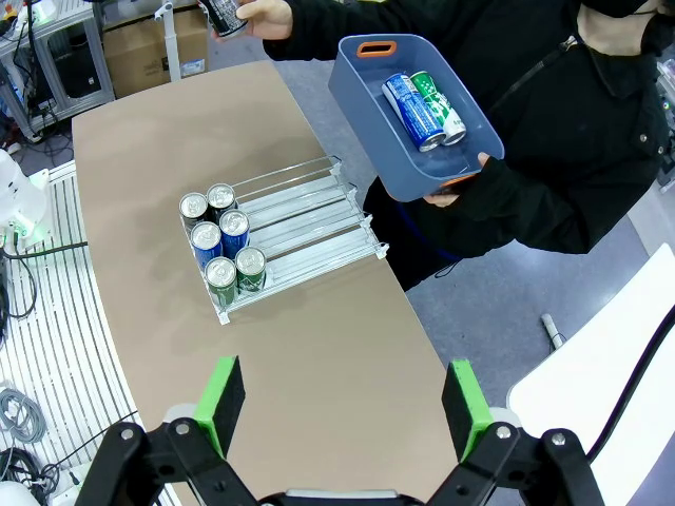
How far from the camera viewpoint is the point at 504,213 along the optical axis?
57.5cm

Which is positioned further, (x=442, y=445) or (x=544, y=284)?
(x=544, y=284)

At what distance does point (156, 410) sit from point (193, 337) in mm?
160

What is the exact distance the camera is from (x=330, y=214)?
2.745ft

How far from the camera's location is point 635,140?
45.5 cm

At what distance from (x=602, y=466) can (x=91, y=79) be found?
2.69m

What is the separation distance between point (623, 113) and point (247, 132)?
0.81 metres

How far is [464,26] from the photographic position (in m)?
0.60

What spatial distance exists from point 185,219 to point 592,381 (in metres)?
1.08

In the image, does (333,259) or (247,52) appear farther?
(247,52)

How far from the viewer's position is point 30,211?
75.4 cm

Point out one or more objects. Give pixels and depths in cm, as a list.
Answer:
- green can (437, 105): 57.7 cm
- blue can (404, 105): 56.6 cm

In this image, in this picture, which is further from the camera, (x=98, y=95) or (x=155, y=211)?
(x=98, y=95)

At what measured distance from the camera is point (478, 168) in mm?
589

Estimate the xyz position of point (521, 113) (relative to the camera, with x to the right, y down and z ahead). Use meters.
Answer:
(0.326, -0.263, 0.573)

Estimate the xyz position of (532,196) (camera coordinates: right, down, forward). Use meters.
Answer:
(0.323, -0.110, 0.559)

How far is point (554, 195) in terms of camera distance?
1.883 ft

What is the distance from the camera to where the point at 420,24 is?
2.022 feet
